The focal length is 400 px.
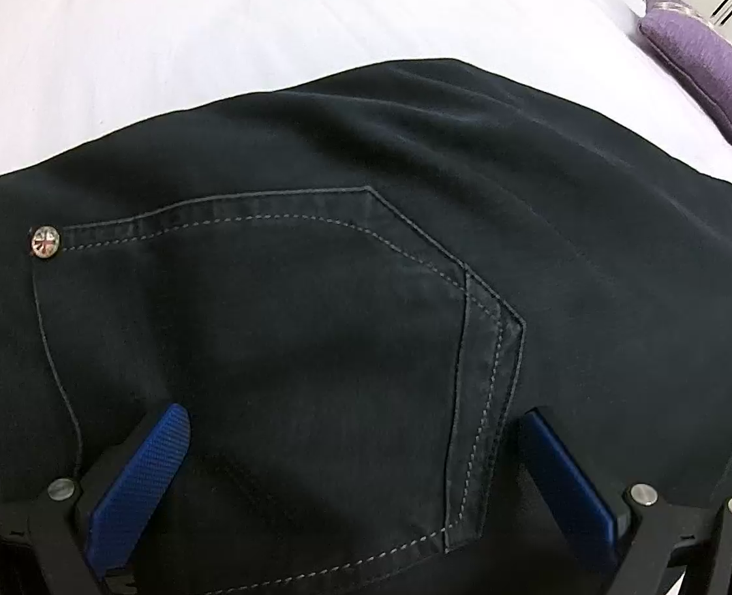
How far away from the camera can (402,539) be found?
94mm

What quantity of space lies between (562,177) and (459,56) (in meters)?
0.113

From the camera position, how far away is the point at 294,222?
0.387 feet

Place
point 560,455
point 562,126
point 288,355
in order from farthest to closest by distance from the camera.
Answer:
point 562,126
point 288,355
point 560,455

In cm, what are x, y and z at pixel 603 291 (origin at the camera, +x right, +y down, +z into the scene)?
(9.3, -0.2, 13.7)

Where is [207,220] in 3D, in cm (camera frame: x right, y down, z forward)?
(-4.8, -2.3, 11.3)

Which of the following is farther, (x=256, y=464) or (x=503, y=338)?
(x=503, y=338)

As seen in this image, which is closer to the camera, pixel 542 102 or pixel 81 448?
pixel 81 448

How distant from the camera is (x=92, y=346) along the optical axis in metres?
0.095

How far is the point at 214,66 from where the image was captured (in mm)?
155

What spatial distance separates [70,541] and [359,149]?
13.8cm

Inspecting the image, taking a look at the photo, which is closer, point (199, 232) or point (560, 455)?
point (560, 455)

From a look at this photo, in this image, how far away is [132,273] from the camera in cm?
10.6

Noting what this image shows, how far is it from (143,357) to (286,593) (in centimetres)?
7.6

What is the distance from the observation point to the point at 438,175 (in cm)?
13.4

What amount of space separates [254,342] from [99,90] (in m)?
0.142

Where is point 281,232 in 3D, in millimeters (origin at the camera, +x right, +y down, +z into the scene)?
(-25, -19, 116)

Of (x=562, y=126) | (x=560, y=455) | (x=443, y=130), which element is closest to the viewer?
(x=560, y=455)

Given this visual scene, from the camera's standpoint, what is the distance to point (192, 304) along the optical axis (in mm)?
106

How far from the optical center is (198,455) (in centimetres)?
9.6

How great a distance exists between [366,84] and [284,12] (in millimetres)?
94

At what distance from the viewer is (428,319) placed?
11.7cm

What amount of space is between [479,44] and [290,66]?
0.138m
